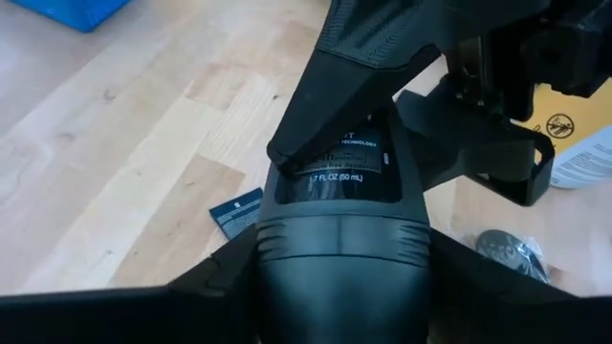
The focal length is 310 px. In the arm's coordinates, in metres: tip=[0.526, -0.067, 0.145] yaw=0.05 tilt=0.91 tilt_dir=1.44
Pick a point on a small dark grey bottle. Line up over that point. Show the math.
Small dark grey bottle: at (340, 182)
Spot straight below the gripper: (337, 229)
Offset right in the picture: about -0.009 m
Offset up in the picture: about 0.000 m
Picture right, in the arm's axes = (cos(yaw), sin(yaw)) = (cos(0.05), sin(0.05)) = (0.999, 0.050)
Picture up, in the arm's axes = (-sin(yaw), cos(yaw)) = (-0.050, 0.999)
Move = offset right * picture right + offset up * picture up = -0.009 * (0.999, 0.050) + 0.000 * (-0.050, 0.999) = (-0.009, 0.000) m
Goal = tip + move = (0.526, -0.067) + (-0.009, 0.000) = (0.517, -0.067) m
Length of the move = sqrt((-0.009)^2 + 0.000^2) = 0.009 m
Lined up to begin with (within 0.02 m)? 0.009 < 0.02, so yes
